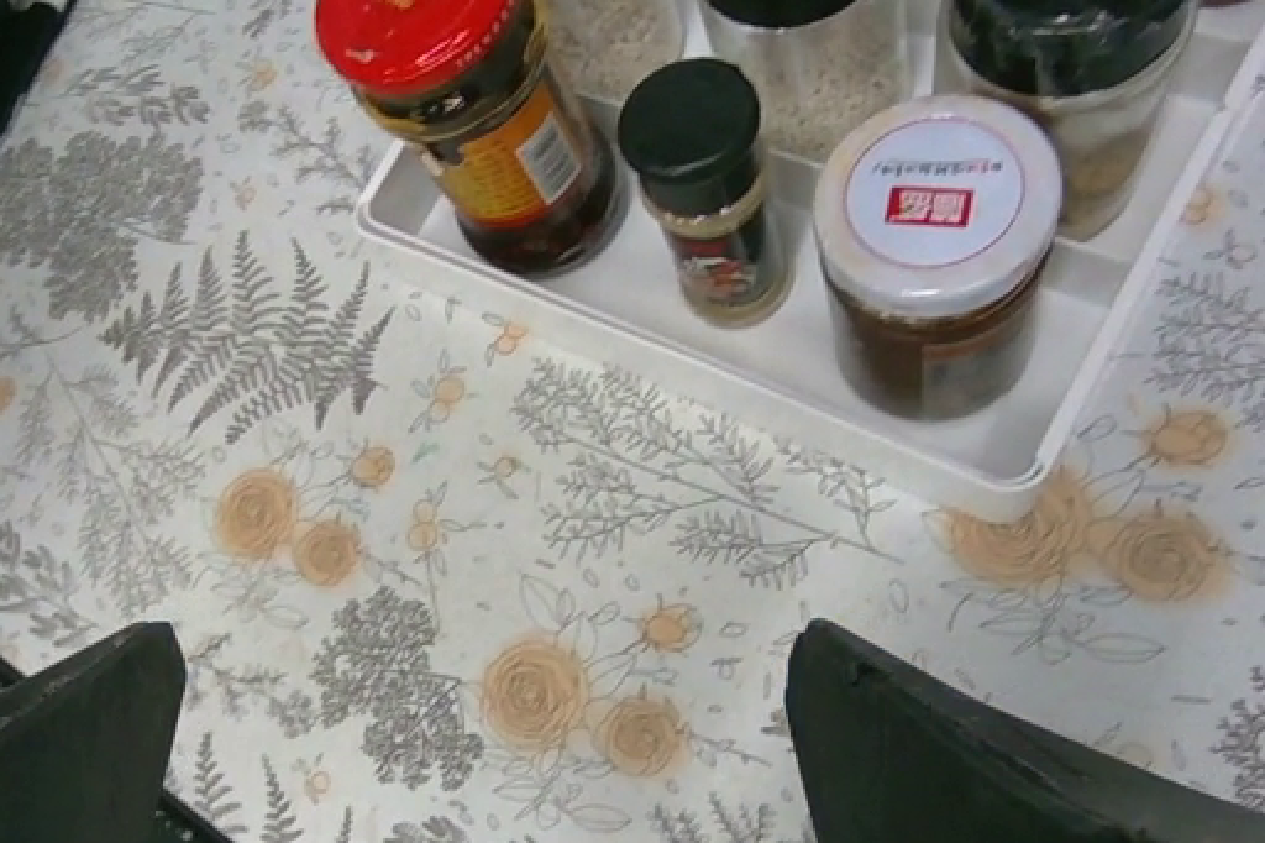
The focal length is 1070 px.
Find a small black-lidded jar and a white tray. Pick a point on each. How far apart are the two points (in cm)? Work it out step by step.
Small black-lidded jar: pixel (688, 117), depth ~ 30.3 cm
White tray: pixel (979, 483), depth ~ 31.1 cm
Gap in the image plane ~ 13.5 cm
Depth gap = 31.1 - 30.3 = 0.8 cm
Total distance = sqrt(gap in the image plane**2 + depth gap**2) = sqrt(13.5**2 + 0.8**2) = 13.5 cm
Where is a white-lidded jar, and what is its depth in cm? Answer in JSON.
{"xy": [942, 179], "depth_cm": 27.9}
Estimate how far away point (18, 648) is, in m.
0.479
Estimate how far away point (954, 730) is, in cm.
9.9
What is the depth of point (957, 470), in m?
0.314
